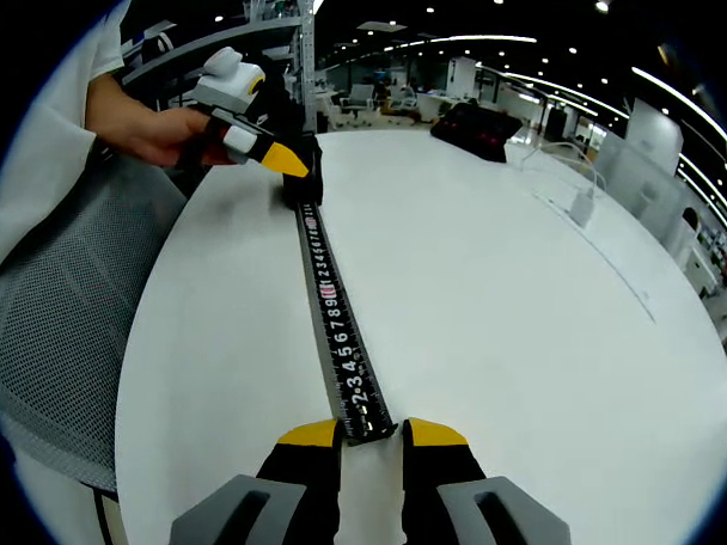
Could you figure out which of pixel (514, 313) and pixel (457, 369) is farther away? pixel (514, 313)
Could you figure out which of pixel (348, 475) and pixel (329, 351) is farther away? pixel (329, 351)
Between pixel (237, 473) and pixel (348, 396), how far is it (centimeters)? Number only. 8.0
